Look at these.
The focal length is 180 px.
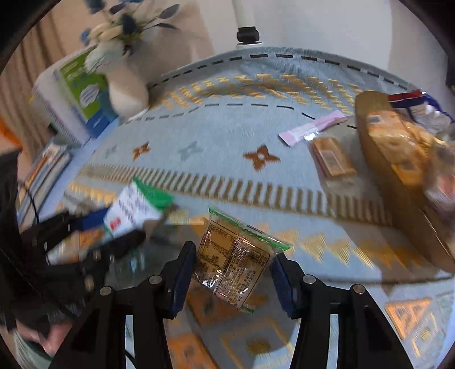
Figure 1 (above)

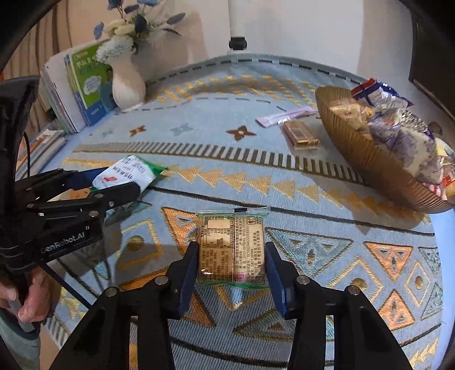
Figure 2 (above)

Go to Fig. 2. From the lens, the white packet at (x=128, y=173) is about 151 millimetres away.
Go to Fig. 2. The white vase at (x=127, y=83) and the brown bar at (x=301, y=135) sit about 408 millimetres from each other.
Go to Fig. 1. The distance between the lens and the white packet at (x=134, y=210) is 136 millimetres.
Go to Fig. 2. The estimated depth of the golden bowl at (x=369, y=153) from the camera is 109 millimetres.
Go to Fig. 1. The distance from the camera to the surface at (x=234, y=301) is 99 millimetres.
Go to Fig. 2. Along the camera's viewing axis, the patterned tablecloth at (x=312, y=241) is 132 millimetres out.
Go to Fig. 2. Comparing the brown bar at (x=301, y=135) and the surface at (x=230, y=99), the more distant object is the surface at (x=230, y=99).
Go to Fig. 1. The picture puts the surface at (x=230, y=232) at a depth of 100 millimetres.
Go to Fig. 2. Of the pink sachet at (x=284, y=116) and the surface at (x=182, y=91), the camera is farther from the surface at (x=182, y=91).
